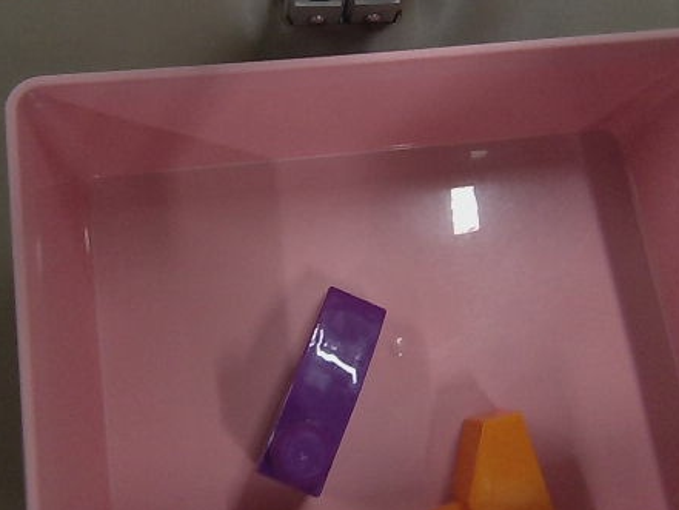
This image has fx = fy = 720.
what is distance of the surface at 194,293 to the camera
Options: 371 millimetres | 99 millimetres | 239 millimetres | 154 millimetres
371 millimetres
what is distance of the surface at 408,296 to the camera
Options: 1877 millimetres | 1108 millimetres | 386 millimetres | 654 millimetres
386 millimetres
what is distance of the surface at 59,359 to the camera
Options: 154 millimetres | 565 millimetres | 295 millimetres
295 millimetres
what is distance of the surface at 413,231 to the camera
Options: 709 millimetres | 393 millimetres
393 millimetres
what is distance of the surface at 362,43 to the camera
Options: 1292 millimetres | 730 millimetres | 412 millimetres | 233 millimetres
412 millimetres
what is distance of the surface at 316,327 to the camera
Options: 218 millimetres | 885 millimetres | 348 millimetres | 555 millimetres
348 millimetres
